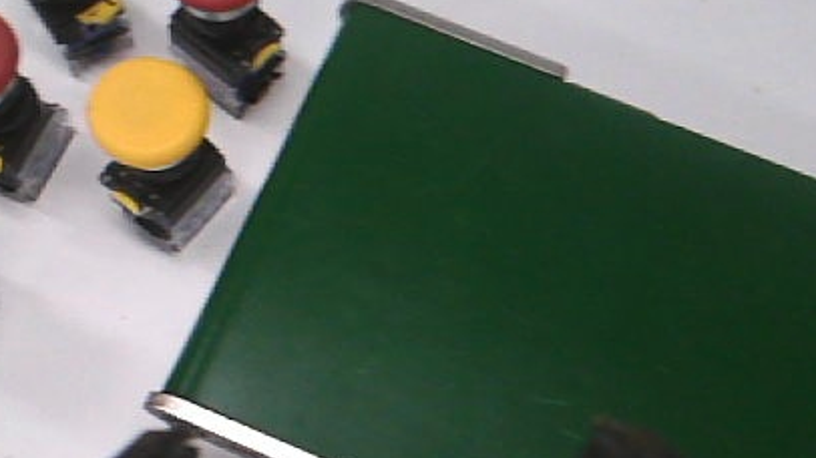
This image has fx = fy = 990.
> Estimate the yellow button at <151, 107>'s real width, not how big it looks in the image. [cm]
4 centimetres
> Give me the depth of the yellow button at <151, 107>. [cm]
31 centimetres
